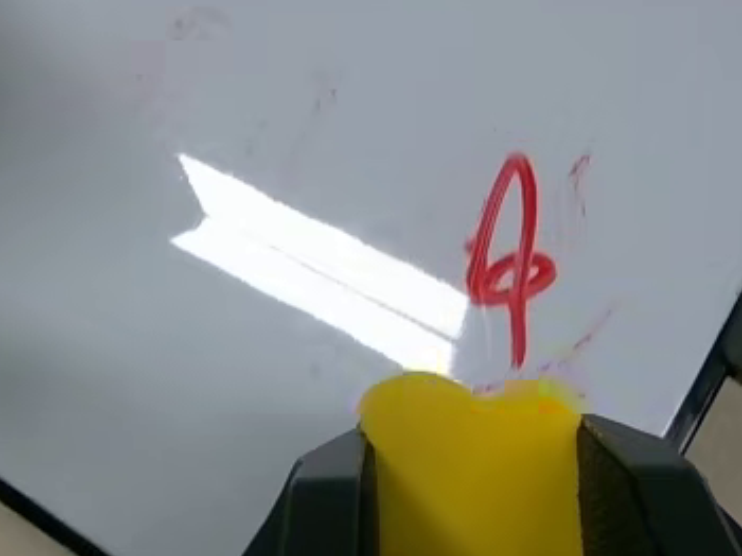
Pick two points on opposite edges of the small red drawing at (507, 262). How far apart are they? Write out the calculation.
Real span ≈ 1.4 cm
Opposite edges: (468, 271), (544, 254)
Span in the image = √((544 - 468)² + (271 - 254)²) = 78 px
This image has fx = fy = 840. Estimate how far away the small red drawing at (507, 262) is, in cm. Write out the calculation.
Distance from the camera = focal length · real span / span in the image = 840 · 1.4 / 78 = 15.1 cm
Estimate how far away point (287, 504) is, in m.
0.079
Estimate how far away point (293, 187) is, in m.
0.167
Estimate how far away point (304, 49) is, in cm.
17.3
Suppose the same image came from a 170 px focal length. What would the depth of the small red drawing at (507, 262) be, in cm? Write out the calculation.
Distance from the camera = focal length · real span / span in the image = 170 · 1.4 / 78 = 3.1 cm
